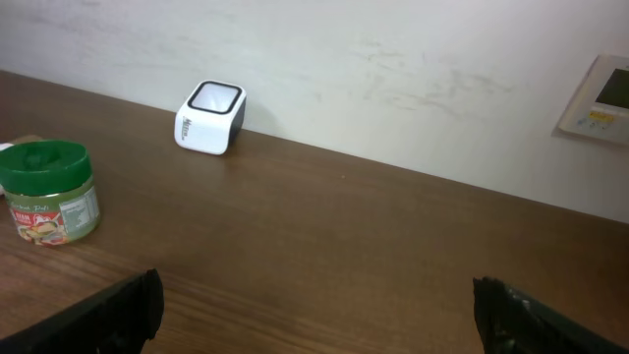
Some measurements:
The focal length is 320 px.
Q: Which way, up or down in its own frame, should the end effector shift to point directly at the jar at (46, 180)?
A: down
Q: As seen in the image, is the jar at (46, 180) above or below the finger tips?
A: above
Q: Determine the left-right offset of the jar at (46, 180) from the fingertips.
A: left: 23 centimetres
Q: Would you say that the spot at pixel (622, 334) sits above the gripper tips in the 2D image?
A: no
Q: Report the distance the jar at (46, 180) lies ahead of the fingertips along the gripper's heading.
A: roughly 17 centimetres
